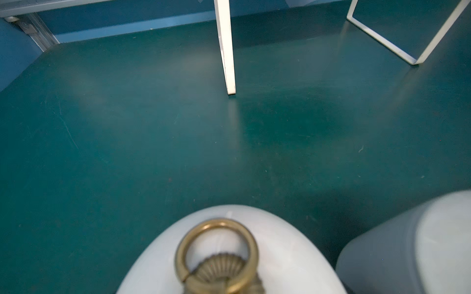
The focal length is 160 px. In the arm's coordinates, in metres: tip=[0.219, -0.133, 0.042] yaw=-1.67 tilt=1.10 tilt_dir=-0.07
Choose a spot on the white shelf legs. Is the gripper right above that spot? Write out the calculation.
White shelf legs: at (226, 50)
Where the gripper would land: (232, 253)
Offset right in the image ≈ -0.004 m
Offset up in the image ≈ 0.201 m
Image right, in the arm's axes = (cos(yaw), sin(yaw)) = (cos(-1.67), sin(-1.67)) = (-0.099, -0.995)
Image up, in the arm's axes = (-sin(yaw), cos(yaw)) = (0.995, -0.099)
Move = offset right × image right + offset up × image up = -0.004 × (-0.099, -0.995) + 0.201 × (0.995, -0.099) = (0.200, -0.016) m
Goal = tip + move = (0.219, -0.133) + (0.200, -0.016) = (0.419, -0.149) m
Length of the move = √(0.200² + (-0.016)²) = 0.201 m
Lined up (within 0.02 m)? 0.201 ≥ 0.02, so no
